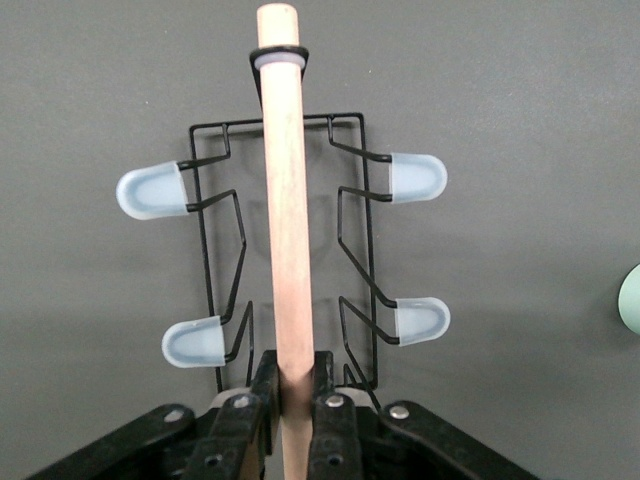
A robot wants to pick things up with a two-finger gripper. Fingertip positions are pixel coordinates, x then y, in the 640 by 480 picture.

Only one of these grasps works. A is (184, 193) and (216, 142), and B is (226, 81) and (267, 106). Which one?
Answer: A

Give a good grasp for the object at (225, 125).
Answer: [[178, 147], [223, 173]]

